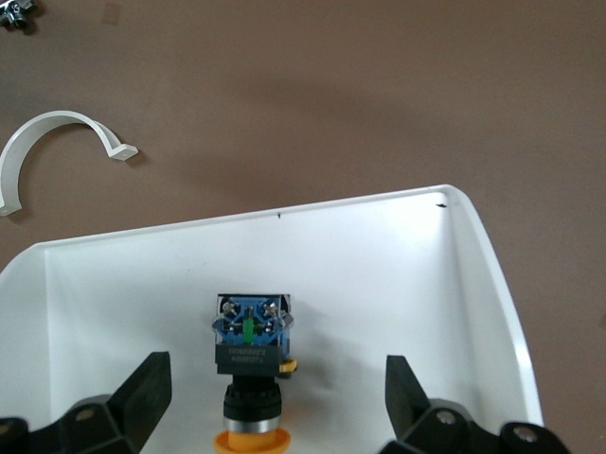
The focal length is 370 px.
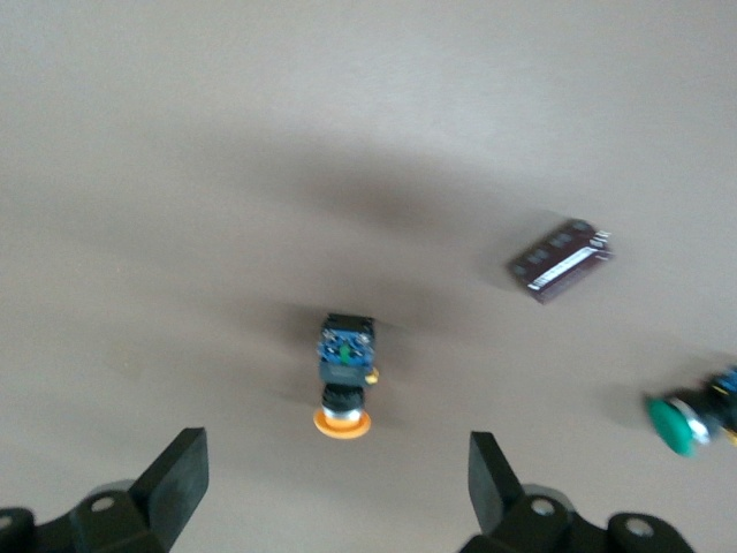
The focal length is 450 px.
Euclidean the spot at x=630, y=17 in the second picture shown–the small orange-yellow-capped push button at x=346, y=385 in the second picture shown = 27.7 cm
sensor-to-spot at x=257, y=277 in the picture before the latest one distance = 21.6 cm
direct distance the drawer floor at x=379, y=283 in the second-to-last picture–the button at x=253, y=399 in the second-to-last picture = 8.9 cm
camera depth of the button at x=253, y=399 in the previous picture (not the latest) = 17.9 cm
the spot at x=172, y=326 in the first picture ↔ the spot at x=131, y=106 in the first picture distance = 35.8 cm
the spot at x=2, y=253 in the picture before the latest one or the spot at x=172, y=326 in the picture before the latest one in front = the spot at x=172, y=326 in the picture before the latest one
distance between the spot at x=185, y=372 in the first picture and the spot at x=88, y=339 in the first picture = 6.8 cm
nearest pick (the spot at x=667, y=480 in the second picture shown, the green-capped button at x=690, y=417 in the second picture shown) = the green-capped button at x=690, y=417 in the second picture shown
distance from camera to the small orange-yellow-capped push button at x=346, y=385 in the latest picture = 30.0 cm
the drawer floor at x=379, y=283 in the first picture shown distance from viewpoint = 20.4 cm
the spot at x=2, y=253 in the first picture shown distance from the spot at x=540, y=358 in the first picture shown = 65.9 cm
